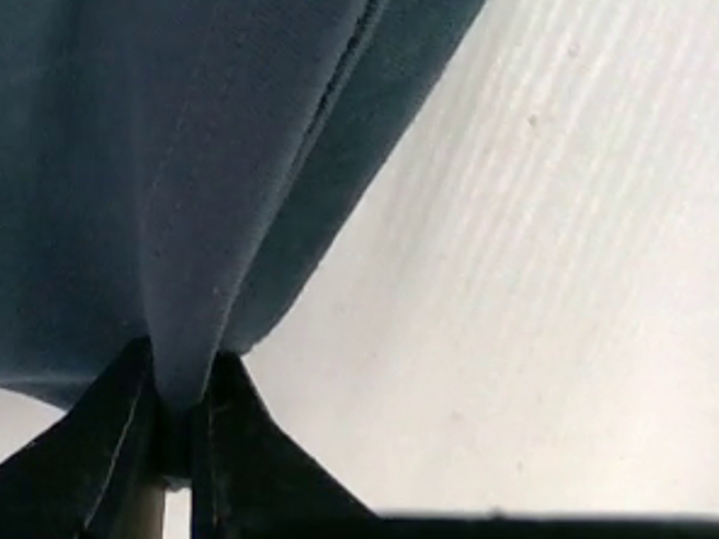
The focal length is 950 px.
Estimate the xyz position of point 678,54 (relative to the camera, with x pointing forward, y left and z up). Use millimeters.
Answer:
(202, -64, 44)

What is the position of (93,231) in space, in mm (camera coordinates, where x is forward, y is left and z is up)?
(134, 38, 5)

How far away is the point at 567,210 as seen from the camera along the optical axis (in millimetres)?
210

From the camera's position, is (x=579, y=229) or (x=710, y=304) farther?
(x=710, y=304)

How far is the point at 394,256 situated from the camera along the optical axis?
19.7 cm

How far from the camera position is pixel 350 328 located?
0.661 feet

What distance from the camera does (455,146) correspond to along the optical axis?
0.624 ft

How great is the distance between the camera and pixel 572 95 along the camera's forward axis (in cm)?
19.6

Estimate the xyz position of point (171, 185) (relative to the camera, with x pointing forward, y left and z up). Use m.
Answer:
(0.128, 0.026, 0.011)

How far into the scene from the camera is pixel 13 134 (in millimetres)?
126

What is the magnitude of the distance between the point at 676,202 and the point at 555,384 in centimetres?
5.0

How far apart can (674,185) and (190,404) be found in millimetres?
134

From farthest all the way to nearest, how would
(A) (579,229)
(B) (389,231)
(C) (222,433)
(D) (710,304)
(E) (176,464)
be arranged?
(D) (710,304), (A) (579,229), (B) (389,231), (E) (176,464), (C) (222,433)

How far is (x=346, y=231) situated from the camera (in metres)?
0.19

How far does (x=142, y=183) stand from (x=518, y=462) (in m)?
0.15

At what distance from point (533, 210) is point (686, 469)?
0.11 meters

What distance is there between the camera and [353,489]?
8.9cm

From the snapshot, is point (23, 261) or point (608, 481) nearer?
point (23, 261)

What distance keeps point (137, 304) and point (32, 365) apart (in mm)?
23

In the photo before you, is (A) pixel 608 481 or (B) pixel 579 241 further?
(A) pixel 608 481

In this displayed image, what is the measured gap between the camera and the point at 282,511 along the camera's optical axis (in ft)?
0.27

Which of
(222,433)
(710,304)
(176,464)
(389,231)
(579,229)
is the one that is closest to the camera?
(222,433)
